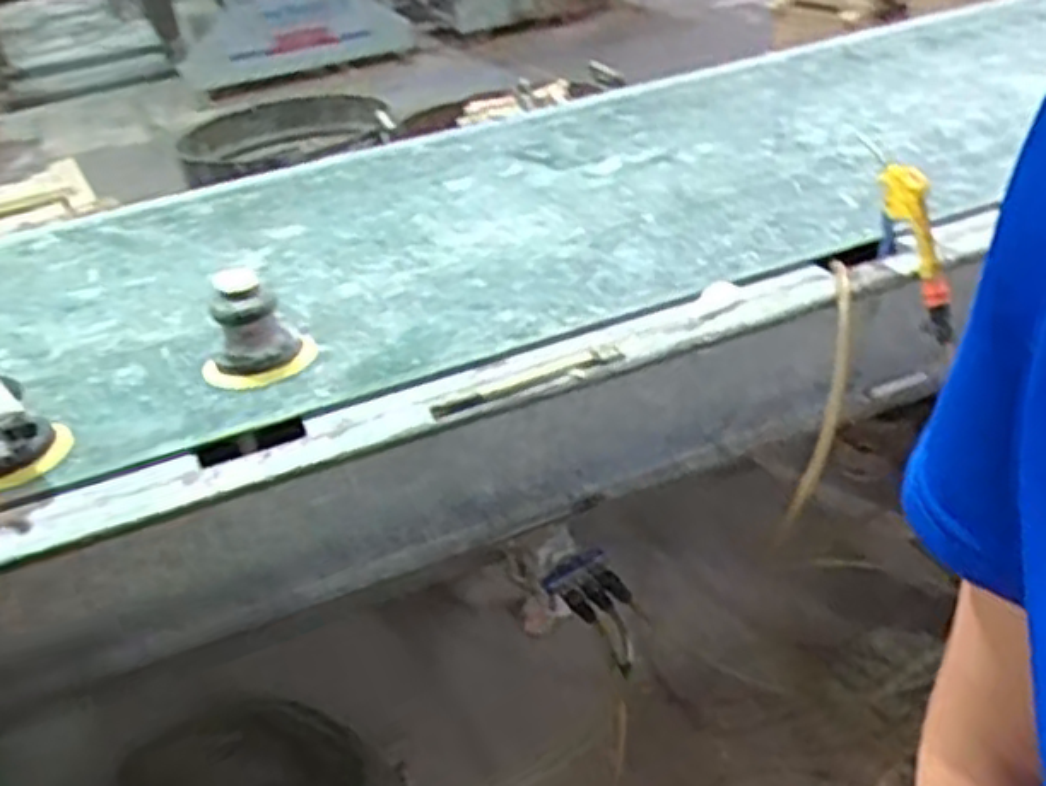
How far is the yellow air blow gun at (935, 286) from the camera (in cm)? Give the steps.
Edge pixels: (905, 164), (941, 344)
Actual size ≈ 20.8 cm
Size in the image = √((941 − 905)² + (344 − 164)²) = 184 px
Focal length ≈ 1010 px
Depth = focal length × actual size / size in the image = 1010 × 20.8 / 184 = 114.2 cm
